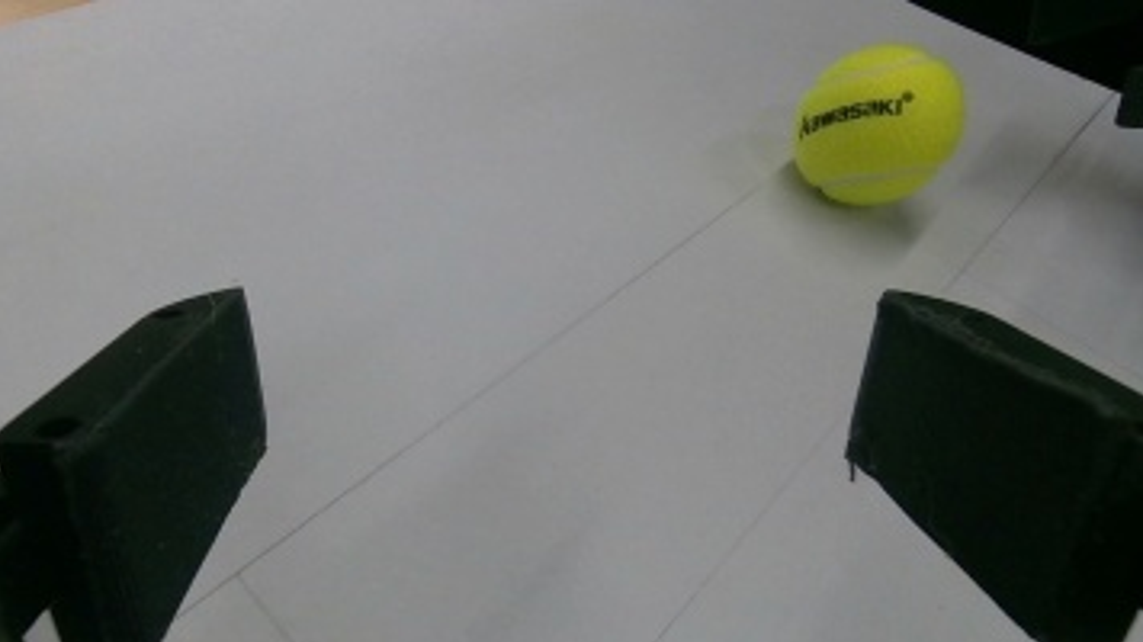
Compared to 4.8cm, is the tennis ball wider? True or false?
True.

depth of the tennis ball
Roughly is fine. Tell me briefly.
I'd estimate 28cm.

